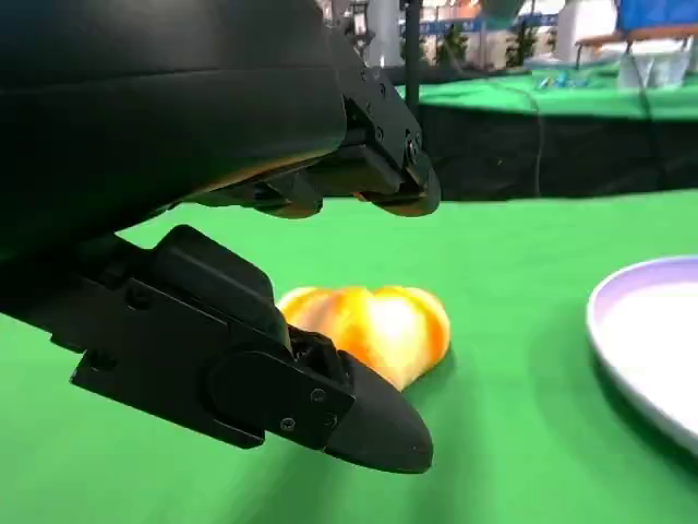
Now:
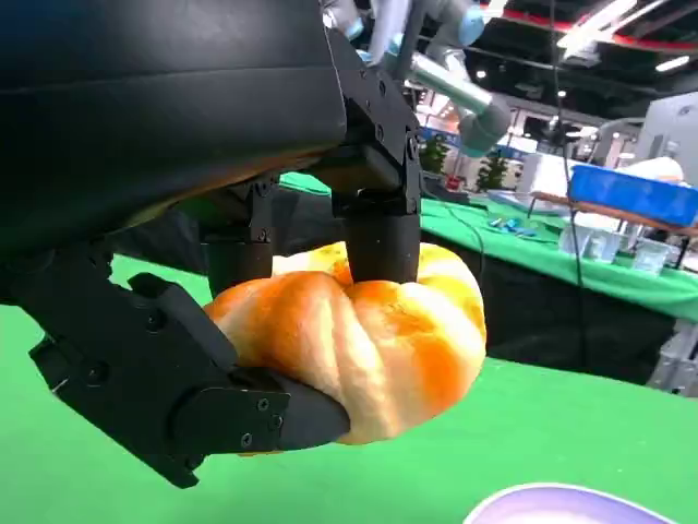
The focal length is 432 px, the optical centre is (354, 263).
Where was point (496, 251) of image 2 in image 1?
[553, 108]
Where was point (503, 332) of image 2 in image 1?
[575, 189]
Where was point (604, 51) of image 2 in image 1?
out of view
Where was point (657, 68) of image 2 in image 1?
out of view
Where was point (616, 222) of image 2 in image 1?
[679, 40]
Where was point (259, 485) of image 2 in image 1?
hidden
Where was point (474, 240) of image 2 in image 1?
[527, 104]
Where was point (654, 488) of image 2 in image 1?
out of view
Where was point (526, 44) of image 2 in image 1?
out of view
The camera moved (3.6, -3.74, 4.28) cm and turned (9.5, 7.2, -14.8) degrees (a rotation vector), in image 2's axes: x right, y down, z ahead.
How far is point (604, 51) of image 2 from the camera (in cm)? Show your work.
In image 1: out of view, so can't triangulate
Estimated depth ≈ 409.8 cm
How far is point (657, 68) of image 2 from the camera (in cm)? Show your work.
In image 1: out of view, so can't triangulate
Estimated depth ≈ 407.3 cm
